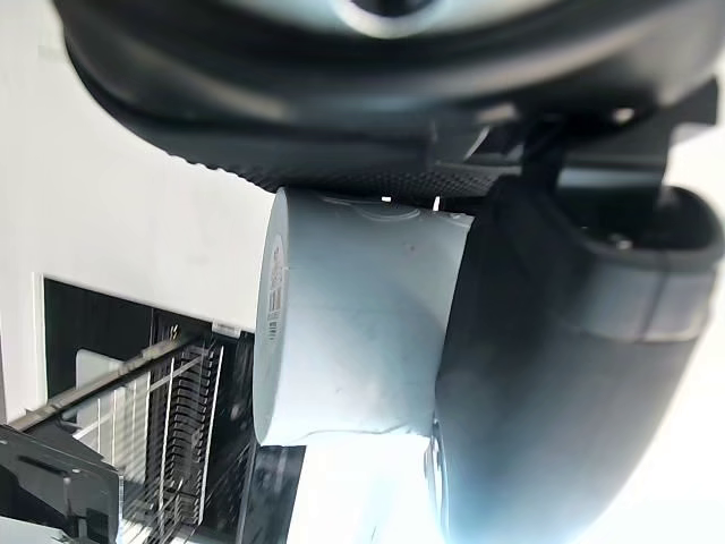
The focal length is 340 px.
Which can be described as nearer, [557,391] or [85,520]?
[557,391]

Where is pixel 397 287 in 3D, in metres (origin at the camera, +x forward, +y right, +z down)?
(0.075, 0.005, -0.001)

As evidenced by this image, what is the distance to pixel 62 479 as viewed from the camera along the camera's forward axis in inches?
14.08

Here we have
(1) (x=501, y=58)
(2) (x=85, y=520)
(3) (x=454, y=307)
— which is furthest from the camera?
(2) (x=85, y=520)

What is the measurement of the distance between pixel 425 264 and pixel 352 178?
25mm

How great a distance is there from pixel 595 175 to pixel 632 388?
2.9cm

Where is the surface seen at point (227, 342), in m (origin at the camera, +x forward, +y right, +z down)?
(0.677, -0.299, 0.106)

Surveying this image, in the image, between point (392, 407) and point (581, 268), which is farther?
point (392, 407)

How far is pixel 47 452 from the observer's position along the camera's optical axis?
1.232 feet

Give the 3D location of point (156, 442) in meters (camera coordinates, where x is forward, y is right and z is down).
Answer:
(0.740, -0.480, 0.334)

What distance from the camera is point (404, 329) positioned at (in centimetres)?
7.4

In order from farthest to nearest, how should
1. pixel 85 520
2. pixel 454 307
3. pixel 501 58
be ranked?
1. pixel 85 520
2. pixel 454 307
3. pixel 501 58

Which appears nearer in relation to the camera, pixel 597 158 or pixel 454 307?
pixel 597 158

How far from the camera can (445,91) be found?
44 millimetres

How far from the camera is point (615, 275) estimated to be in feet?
0.129

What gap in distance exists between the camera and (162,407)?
0.720m

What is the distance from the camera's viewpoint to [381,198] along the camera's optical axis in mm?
88

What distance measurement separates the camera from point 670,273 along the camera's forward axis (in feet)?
0.128

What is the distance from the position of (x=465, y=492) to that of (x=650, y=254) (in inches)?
2.00

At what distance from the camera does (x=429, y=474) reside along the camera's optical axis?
0.077 m

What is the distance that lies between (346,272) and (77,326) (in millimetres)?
876

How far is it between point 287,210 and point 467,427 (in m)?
0.060

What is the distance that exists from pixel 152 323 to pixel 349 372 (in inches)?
29.63
